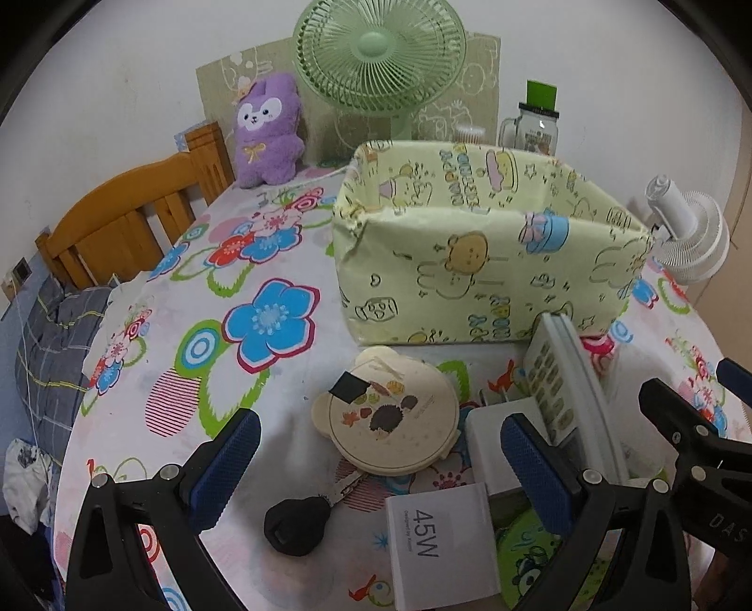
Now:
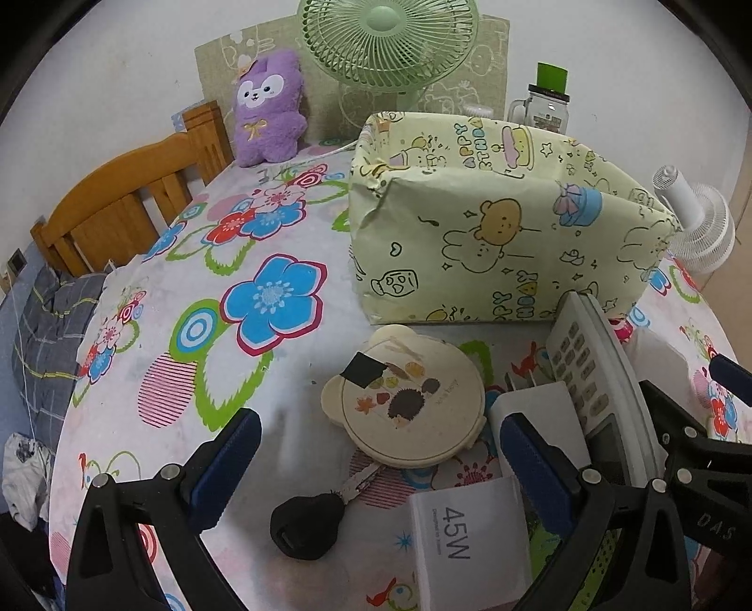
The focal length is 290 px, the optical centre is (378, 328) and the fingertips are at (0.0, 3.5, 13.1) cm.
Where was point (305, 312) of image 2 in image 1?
[299, 333]
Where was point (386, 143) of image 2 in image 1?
[375, 172]
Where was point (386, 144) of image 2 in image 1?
[374, 173]
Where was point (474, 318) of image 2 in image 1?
[453, 340]
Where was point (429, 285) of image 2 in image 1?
[408, 311]
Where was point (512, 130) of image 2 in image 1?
[495, 155]
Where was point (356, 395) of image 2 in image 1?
[342, 410]
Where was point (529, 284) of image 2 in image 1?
[503, 307]
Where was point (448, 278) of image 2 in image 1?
[425, 304]
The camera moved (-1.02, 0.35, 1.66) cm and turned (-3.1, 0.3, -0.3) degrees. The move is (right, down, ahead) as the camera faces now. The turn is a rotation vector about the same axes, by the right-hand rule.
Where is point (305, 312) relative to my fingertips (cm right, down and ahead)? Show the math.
Match in image 1: (299, 333)
Lens distortion: small
Without the rotation = (299, 333) rotated by (3.1, -0.3, 0.3) degrees = (297, 317)
Parallax in x = 297 - 305 = -8 px, too small to triangulate
Depth by eye ≈ 19.0 cm
Right of the camera ≈ -5.0 cm
Down from the camera ≈ -1.1 cm
From the fingertips = (right, down, depth) - fingertips = (-5.0, -1.1, 19.0) - (0.0, 3.5, 13.1) = (-5.0, -4.6, 5.9) cm
Between the fingers? no
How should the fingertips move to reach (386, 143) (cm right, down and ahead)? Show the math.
Match in image 1: (375, 172)
Lens distortion: too large to triangulate
Depth by eye ≈ 21.2 cm
Right of the camera ≈ 0.7 cm
Down from the camera ≈ -15.9 cm
From the fingertips = (right, down, depth) - fingertips = (0.7, -15.9, 21.2) - (0.0, 3.5, 13.1) = (0.7, -19.4, 8.1) cm
Between the fingers? no
